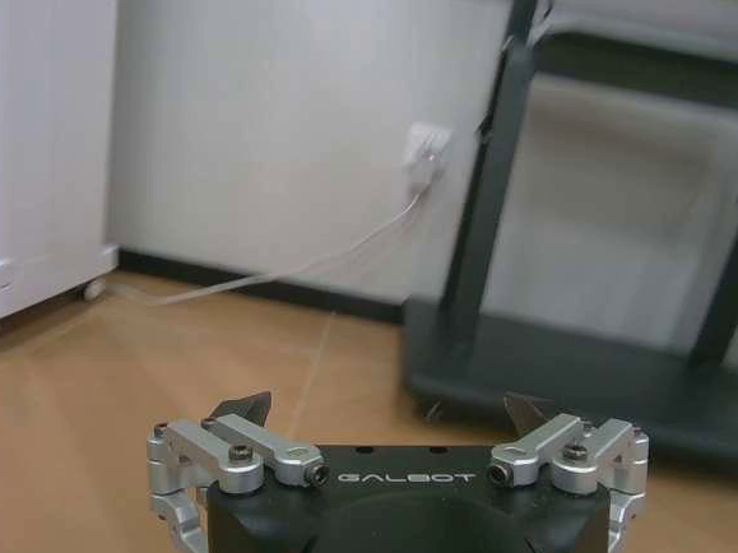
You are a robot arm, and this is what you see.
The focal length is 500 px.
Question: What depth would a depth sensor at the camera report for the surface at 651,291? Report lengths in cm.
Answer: 109.4 centimeters

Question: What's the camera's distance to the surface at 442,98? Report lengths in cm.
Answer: 101.3 centimeters

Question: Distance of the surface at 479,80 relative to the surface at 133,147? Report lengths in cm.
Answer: 73.1 centimeters

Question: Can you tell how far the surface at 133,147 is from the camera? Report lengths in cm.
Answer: 105.3 centimeters

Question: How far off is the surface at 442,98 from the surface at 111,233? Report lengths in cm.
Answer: 77.4 centimeters

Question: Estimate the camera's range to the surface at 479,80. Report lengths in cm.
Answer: 100.4 centimeters

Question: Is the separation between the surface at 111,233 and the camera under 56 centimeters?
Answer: no

